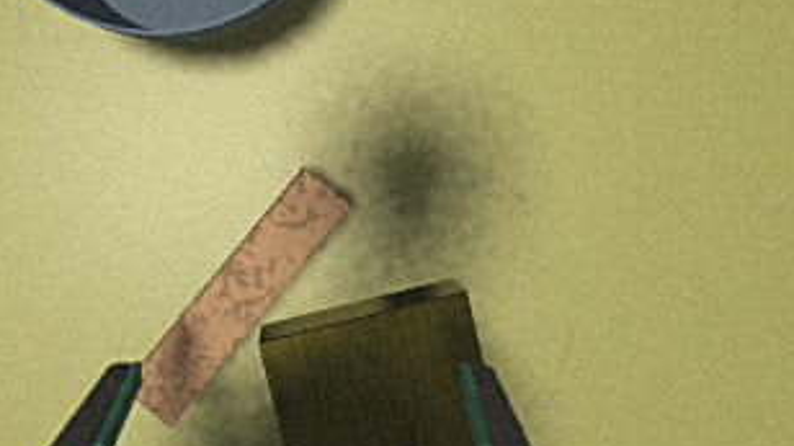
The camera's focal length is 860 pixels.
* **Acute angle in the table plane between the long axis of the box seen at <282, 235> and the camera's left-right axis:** 50°
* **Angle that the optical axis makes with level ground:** 82°
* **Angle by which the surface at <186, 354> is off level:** 0°
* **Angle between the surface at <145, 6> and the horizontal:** 1°
